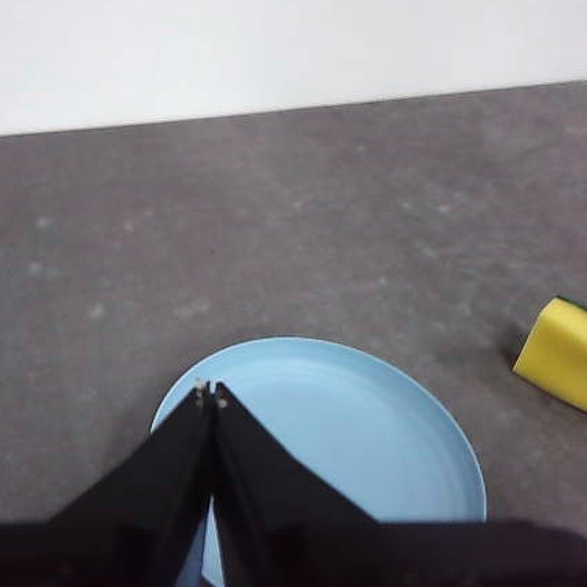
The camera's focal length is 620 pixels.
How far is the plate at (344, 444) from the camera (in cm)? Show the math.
Real size ~ 19.4 cm
Edge pixels: (193, 365), (482, 479)
Apparent size = sqrt((482 - 193)**2 + (479 - 365)**2) = 311 px
Depth = focal length * real size / apparent size = 620 * 19.4 / 311 = 38.7 cm
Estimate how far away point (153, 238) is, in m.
0.598
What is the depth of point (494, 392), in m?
0.470
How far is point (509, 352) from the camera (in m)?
0.506
